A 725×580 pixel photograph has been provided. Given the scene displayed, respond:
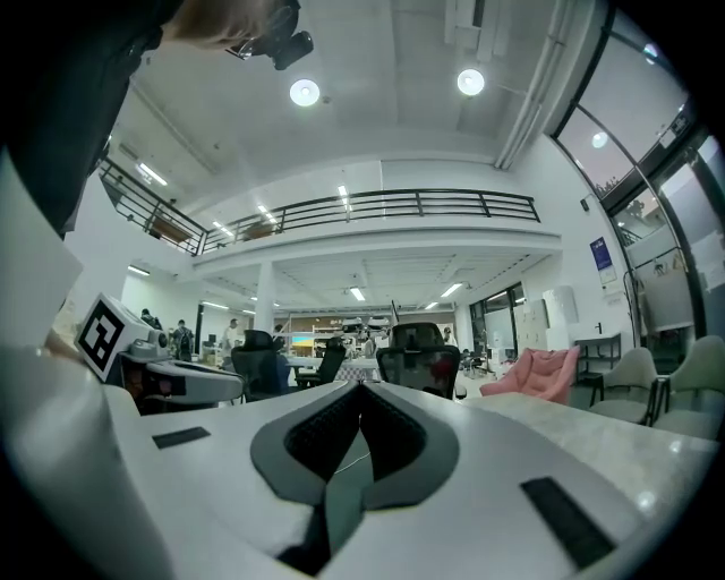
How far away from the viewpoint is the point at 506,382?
119.9 centimetres

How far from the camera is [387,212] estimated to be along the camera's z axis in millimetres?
2871

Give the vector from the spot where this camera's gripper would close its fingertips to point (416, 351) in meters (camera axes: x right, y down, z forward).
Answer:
(0.322, 0.281, 0.841)

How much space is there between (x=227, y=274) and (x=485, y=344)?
746.4cm

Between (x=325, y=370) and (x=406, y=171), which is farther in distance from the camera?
(x=406, y=171)

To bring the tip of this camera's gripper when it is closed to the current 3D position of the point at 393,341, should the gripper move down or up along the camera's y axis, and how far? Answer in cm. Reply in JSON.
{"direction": "down", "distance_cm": 25.9}

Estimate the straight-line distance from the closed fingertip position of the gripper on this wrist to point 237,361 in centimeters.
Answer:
138.7

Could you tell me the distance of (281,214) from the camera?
323.3cm

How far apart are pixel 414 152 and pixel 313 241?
313.6 centimetres

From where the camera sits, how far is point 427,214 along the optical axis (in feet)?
9.00

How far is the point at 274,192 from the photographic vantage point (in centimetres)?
458.6

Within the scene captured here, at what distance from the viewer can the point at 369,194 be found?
3.00 m

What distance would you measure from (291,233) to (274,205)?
11.676 feet

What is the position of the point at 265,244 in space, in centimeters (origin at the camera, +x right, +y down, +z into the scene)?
(-171.4, -89.6, 273.9)

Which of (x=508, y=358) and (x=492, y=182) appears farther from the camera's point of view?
(x=508, y=358)

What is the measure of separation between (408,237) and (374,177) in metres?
3.08

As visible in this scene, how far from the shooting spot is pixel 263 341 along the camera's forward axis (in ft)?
4.53

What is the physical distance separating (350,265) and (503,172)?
169.28 inches

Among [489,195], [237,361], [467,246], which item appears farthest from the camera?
[489,195]

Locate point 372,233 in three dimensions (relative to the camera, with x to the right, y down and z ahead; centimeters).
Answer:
(15.2, -93.6, 255.0)

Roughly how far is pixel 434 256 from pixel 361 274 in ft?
5.16

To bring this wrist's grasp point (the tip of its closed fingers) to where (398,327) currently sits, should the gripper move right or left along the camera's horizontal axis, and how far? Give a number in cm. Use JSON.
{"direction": "right", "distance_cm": 23.7}

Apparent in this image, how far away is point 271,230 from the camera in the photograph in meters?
3.21

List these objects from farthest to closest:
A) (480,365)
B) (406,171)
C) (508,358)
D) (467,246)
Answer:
(480,365) → (508,358) → (406,171) → (467,246)

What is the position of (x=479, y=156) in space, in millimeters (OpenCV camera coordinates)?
(2767, -3248, 2905)

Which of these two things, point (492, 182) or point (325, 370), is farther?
point (492, 182)

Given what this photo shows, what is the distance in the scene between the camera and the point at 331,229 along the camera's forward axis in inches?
102.35
